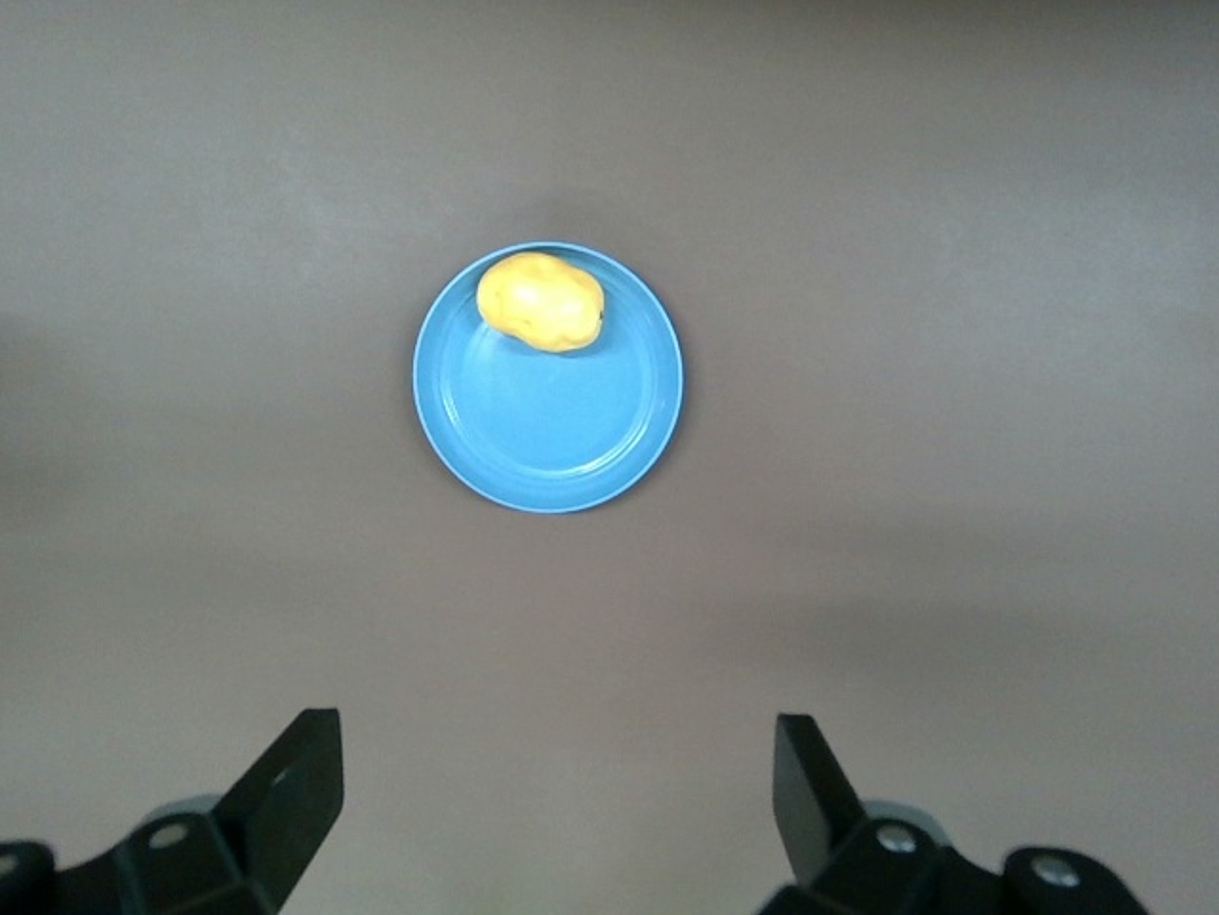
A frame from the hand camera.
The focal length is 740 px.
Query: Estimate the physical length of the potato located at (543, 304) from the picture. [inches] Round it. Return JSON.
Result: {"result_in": 3}
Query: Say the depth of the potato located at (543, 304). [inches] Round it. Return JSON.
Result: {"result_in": 20}
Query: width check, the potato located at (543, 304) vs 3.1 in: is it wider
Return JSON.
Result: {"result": false}
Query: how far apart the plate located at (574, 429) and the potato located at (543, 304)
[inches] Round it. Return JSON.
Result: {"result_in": 4}
